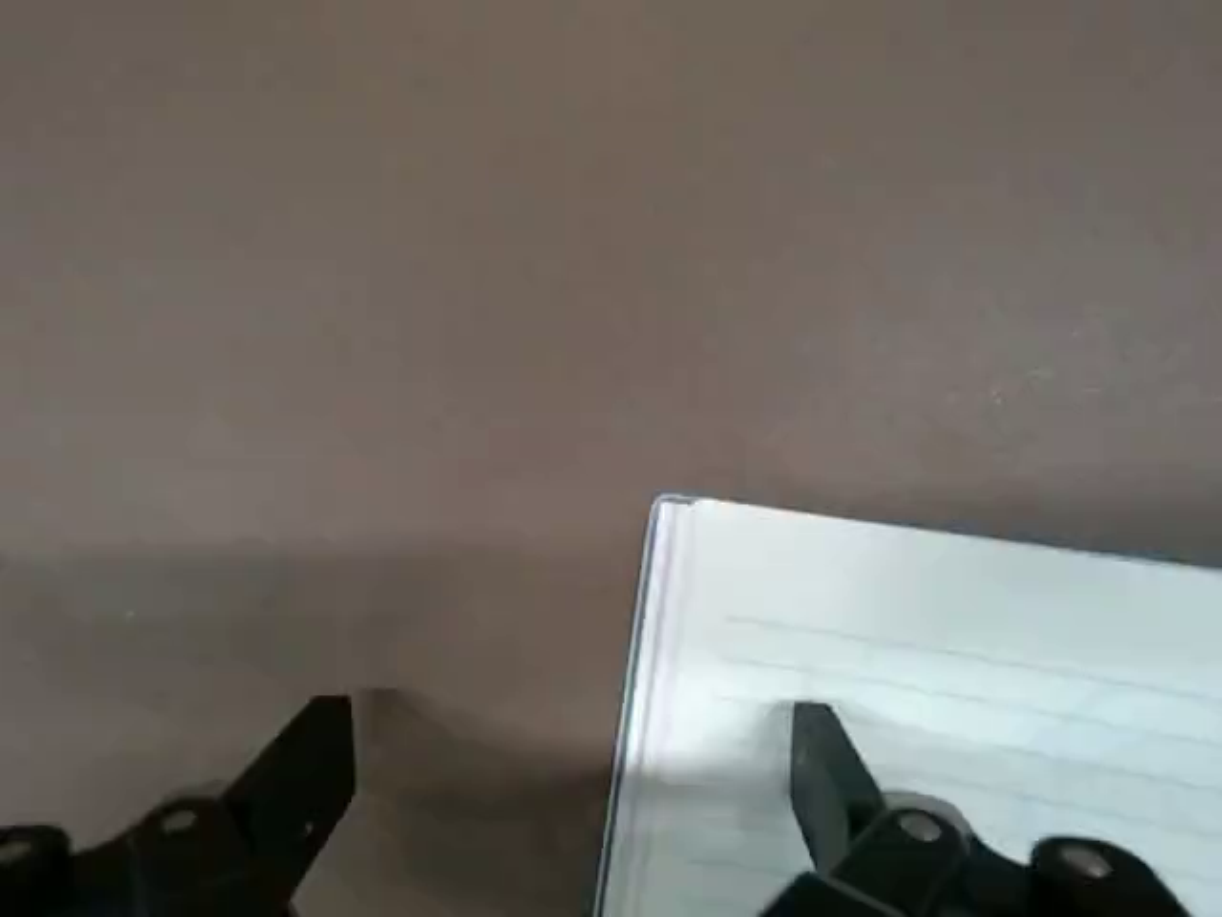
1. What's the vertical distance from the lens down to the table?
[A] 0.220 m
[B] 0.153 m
[B]
